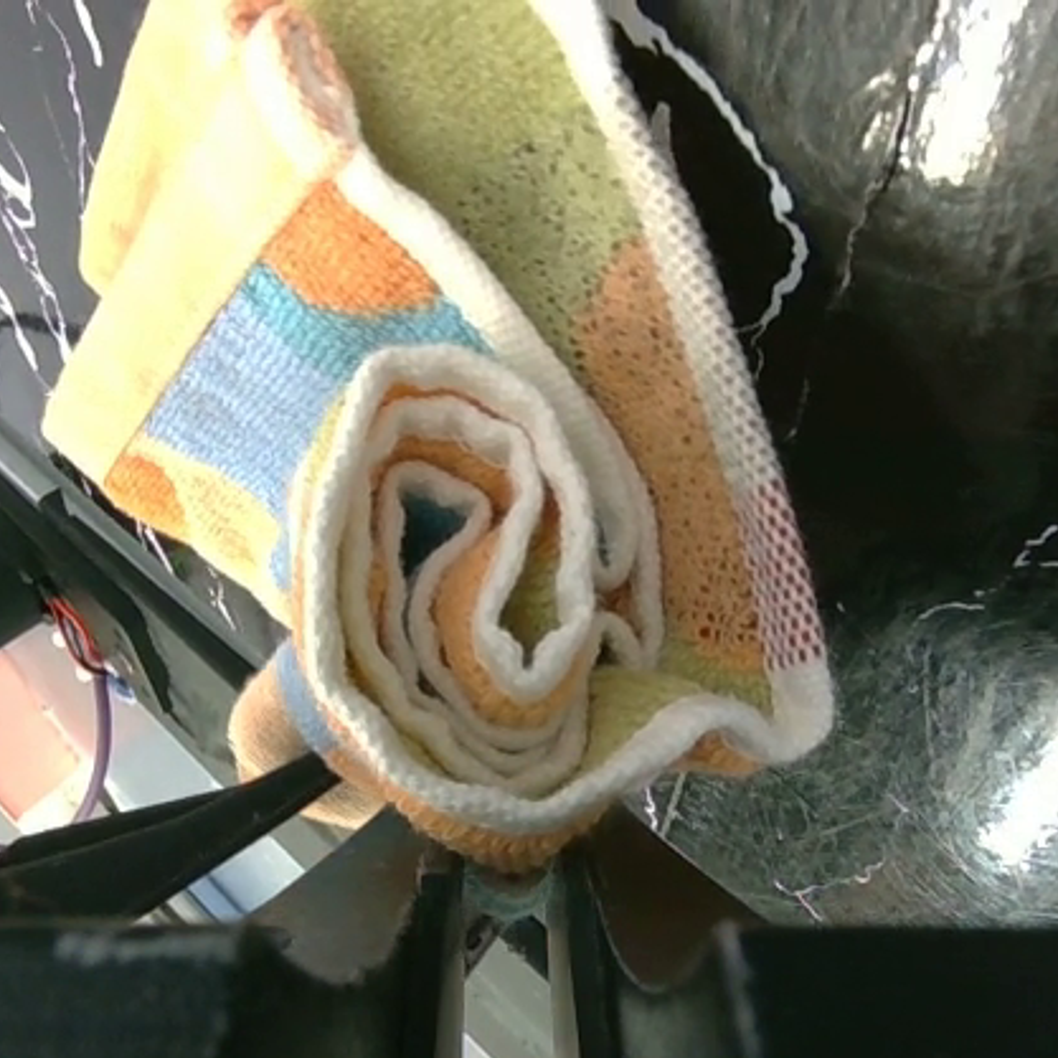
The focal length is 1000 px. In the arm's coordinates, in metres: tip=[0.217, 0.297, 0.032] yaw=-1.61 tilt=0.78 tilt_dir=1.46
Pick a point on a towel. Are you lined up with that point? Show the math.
Towel: at (404, 361)
Where the gripper would land if lowered vertically: (617, 657)
Error right in the image ≈ -0.010 m
Error up in the image ≈ 0.065 m
Image right, in the arm's axes = (cos(yaw), sin(yaw)) = (cos(-1.61), sin(-1.61)) = (-0.039, -0.999)
Image up, in the arm's axes = (-sin(yaw), cos(yaw)) = (0.999, -0.039)
Move = error right × image right + error up × image up = -0.010 × (-0.039, -0.999) + 0.065 × (0.999, -0.039) = (0.065, 0.007) m
New position = tip + move = (0.217, 0.297) + (0.065, 0.007) = (0.282, 0.304) m
Length of the move = √(0.065² + 0.007²) = 0.065 m
Lined up (within 0.02 m)? 0.065 ≥ 0.02, so no
